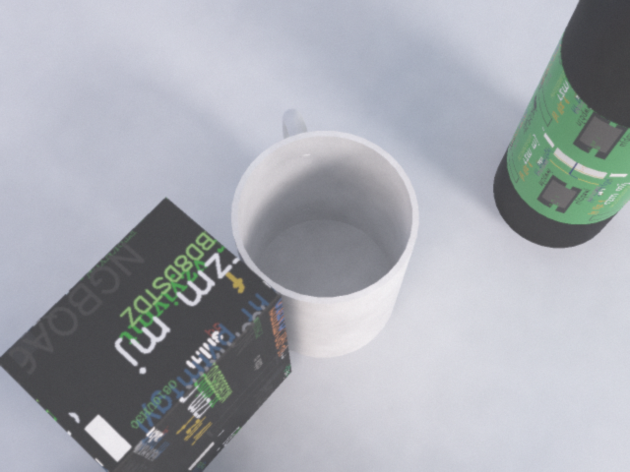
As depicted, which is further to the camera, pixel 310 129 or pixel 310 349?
pixel 310 129

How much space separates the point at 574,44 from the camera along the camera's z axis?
34.8 centimetres

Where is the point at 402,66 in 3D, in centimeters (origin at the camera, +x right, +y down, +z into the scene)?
(5.9, -11.6, 54.0)

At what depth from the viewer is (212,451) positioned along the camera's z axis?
42.7 centimetres

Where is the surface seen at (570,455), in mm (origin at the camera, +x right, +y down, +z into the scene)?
(144, 124, 447)

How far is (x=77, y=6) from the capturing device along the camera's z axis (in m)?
0.558

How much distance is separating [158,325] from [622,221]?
1.044 feet

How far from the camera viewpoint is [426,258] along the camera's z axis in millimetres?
490

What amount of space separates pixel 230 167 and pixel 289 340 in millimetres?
129

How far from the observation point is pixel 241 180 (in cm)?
38.4

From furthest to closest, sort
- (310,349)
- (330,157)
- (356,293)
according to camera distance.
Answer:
(310,349) → (330,157) → (356,293)

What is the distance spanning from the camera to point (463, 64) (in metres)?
0.540

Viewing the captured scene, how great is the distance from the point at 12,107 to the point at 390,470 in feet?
1.106

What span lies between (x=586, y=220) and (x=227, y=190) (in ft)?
0.715

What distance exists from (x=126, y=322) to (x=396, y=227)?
17.1 cm

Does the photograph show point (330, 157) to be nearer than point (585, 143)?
No

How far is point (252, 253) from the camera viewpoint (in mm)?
455

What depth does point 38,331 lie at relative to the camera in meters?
0.313

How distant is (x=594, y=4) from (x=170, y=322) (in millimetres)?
216

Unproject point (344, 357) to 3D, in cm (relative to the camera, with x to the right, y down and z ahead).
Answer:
(1.7, 7.2, 46.8)

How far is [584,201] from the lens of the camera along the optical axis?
0.426 meters

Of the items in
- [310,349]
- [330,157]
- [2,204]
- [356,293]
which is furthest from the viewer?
[2,204]
